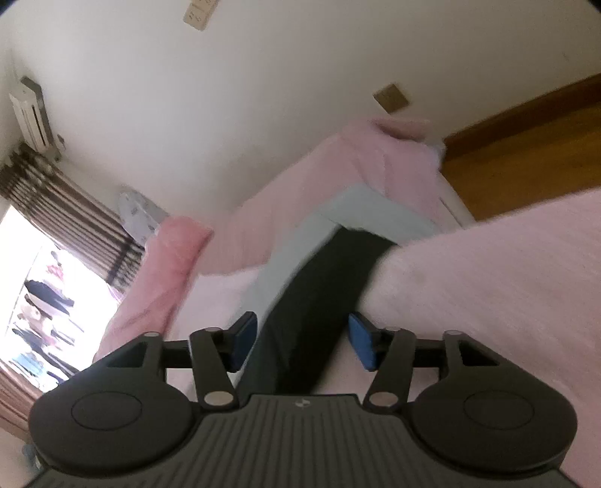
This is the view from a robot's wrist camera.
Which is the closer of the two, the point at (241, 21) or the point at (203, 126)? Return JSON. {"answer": "point at (241, 21)"}
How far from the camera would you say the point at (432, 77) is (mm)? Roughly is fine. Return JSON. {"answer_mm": 648}
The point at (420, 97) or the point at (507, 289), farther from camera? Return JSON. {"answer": "point at (420, 97)"}
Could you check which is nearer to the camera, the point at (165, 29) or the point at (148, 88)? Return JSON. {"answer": "point at (165, 29)"}
